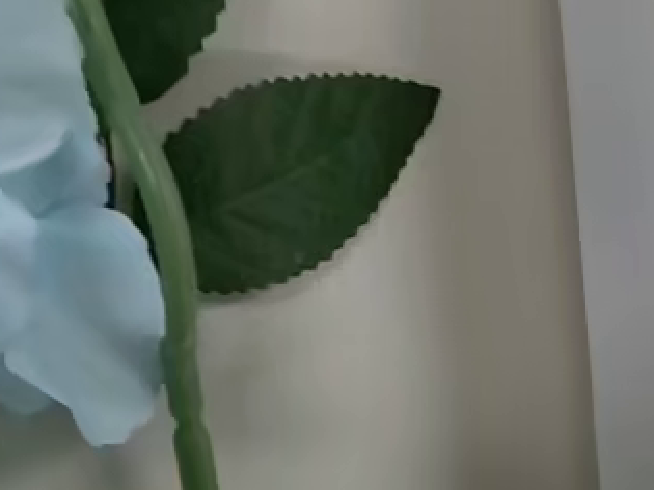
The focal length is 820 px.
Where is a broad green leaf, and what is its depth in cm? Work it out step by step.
Position in the image: (262, 185)
Edge pixels: (292, 80), (335, 252)
Size in pixels = sqrt((335 - 292)^2 + (252 - 80)^2) = 177 px
Real size: about 2.9 cm
Depth = focal length * real size / size in pixels = 820 * 2.9 / 177 = 13.4 cm
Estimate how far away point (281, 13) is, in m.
0.139
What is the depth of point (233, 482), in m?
0.139
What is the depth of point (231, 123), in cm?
13.1
